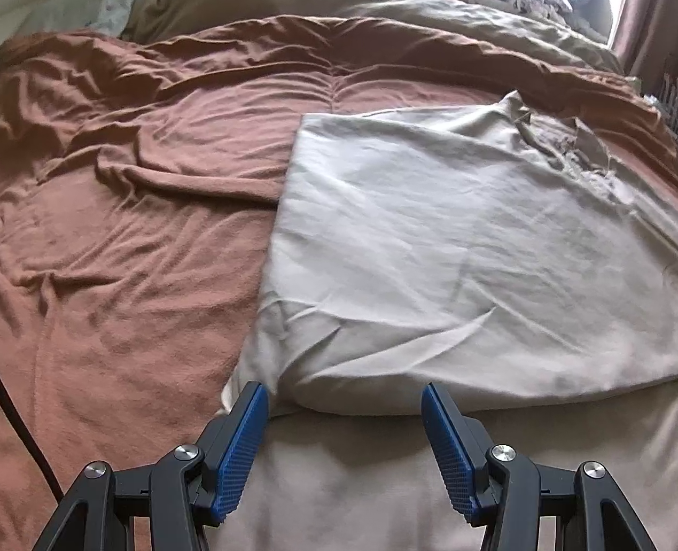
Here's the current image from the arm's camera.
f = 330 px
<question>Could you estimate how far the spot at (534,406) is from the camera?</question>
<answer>I'd say 5.3 in.</answer>
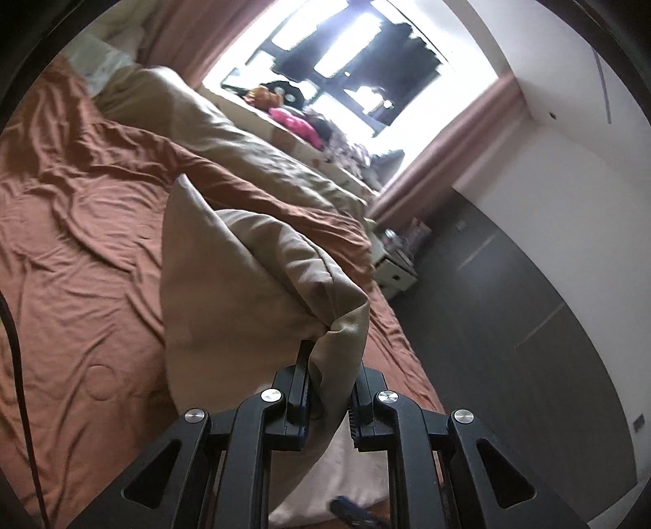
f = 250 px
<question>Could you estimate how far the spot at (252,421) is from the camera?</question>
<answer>I'd say 2.5 in.</answer>
